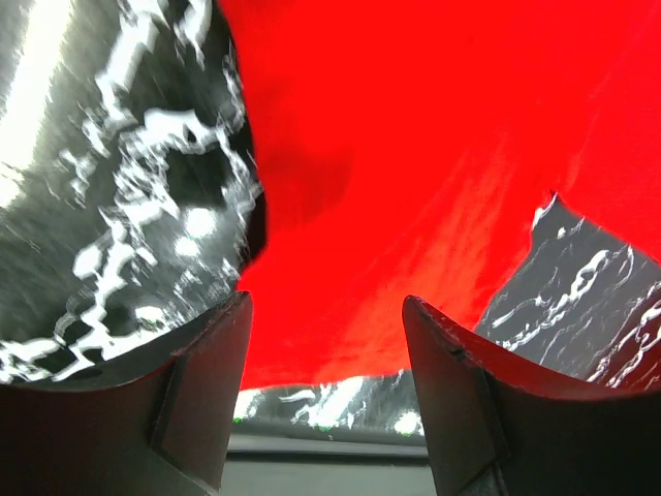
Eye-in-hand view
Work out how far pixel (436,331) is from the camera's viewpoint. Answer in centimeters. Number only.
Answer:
10.8
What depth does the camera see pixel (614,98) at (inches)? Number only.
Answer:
8.4
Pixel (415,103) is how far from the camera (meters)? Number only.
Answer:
0.177
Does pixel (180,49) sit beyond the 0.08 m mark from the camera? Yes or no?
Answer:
Yes.
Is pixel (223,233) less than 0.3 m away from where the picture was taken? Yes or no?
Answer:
Yes.
